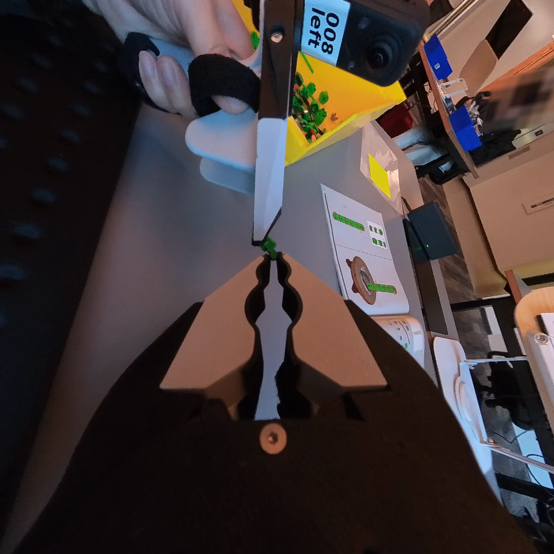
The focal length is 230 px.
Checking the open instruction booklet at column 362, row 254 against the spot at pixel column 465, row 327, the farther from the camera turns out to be the spot at pixel column 465, row 327.
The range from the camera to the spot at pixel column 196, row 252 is 190 mm.
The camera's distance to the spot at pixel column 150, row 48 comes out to 148 mm.
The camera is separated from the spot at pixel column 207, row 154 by 135 mm.
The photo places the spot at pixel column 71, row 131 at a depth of 138 mm.
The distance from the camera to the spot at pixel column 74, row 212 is 129 mm.
